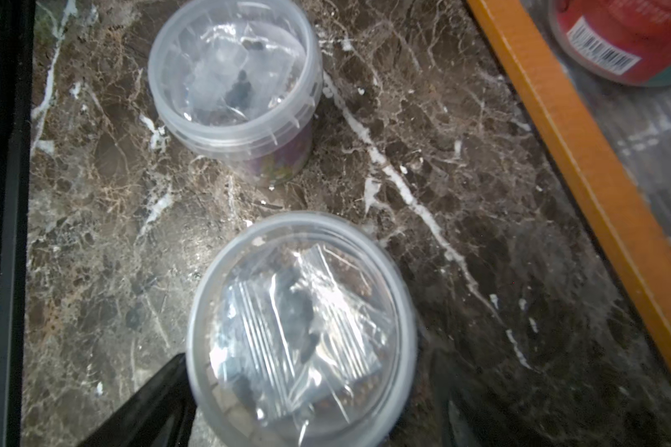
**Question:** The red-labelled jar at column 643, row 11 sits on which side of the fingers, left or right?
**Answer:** Right

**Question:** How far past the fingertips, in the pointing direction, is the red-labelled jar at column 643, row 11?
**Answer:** 7.8 centimetres

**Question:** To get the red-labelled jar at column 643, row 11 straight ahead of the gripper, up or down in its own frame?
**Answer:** Up

